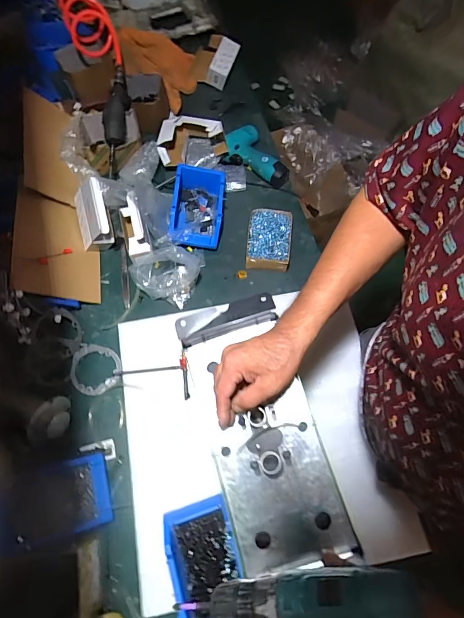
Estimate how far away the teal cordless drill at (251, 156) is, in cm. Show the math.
Edges: (232, 130), (278, 189)
Physical span across the view ≈ 19.2 cm
Span in pixels = √((278 − 232)² + (189 − 130)²) = 75 px
Focal length ≈ 360 px
Depth = focal length × physical span ÷ span in pixels = 360 × 19.2 ÷ 75 = 92.2 cm
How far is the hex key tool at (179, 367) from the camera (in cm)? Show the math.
Edges: (115, 375), (186, 357)
Physical span across the view ≈ 15.0 cm
Span in pixels = √((186 − 115)² + (375 − 357)²) = 73 px
Depth = focal length × physical span ÷ span in pixels = 360 × 15.0 ÷ 73 = 74.0 cm
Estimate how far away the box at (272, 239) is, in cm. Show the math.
Edges: (269, 209), (269, 269)
Physical span across the view ≈ 14.2 cm
Span in pixels = 269 − 209 = 60 px
Depth = focal length × physical span ÷ span in pixels = 360 × 14.2 ÷ 60 = 85.2 cm
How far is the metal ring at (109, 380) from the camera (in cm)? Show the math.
Edges: (94, 344), (94, 396)
Physical span across the view ≈ 11.1 cm
Span in pixels = 396 − 344 = 52 px
Depth = focal length × physical span ÷ span in pixels = 360 × 11.1 ÷ 52 = 76.8 cm
